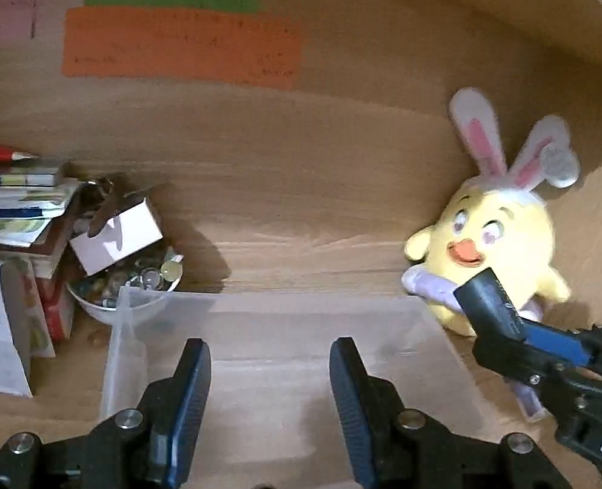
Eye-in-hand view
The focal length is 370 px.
the spot at pixel <2, 363> distance to camera (inches):
7.9
camera depth of the spot at pixel <438, 76> (inches):
14.1
range to the spot at pixel <149, 54> (inches):
10.5
